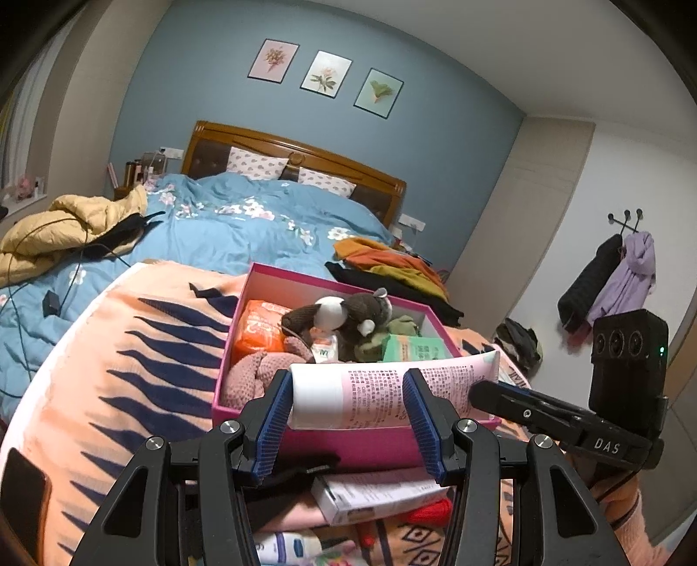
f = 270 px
What's the camera's distance to point <543, 149> (feet)?
Answer: 5.1
Tell me how far into the scene point <351, 451> sits, measured from the camera. Give it in feet.
Answer: 0.7
Guess how far point <392, 166> is from the lens. Give it in feet.
Answer: 6.4
Can you tell me whether point <272, 372> or point <563, 275> is closer to the camera?
Answer: point <272, 372>
which is deeper point <228, 118> or point <256, 352>
Answer: point <228, 118>
How far does point <543, 149> sit from point <392, 166> (feet)?
Answer: 4.5
